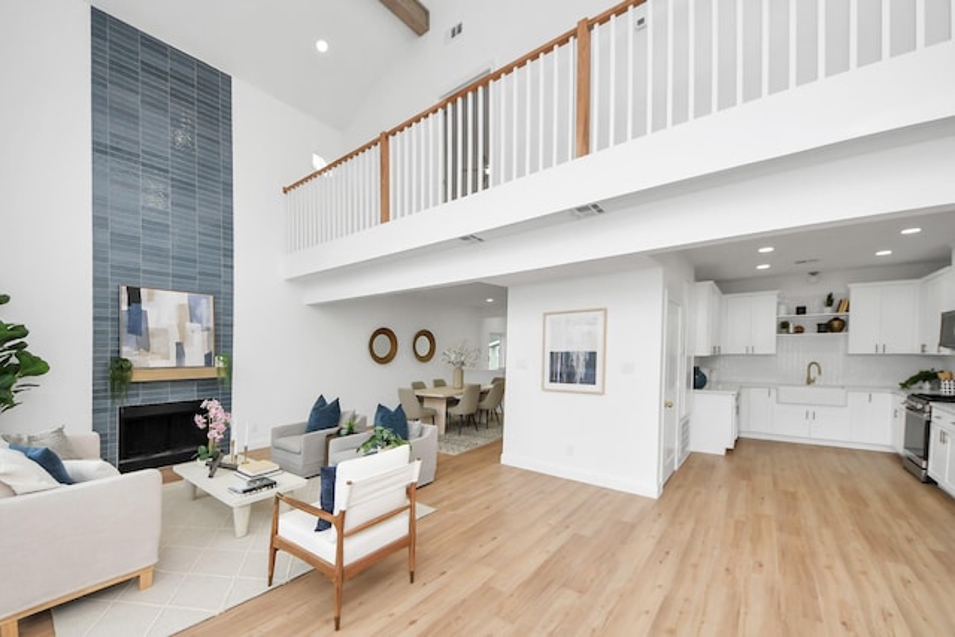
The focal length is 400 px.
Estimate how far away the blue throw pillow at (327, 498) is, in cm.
236.1
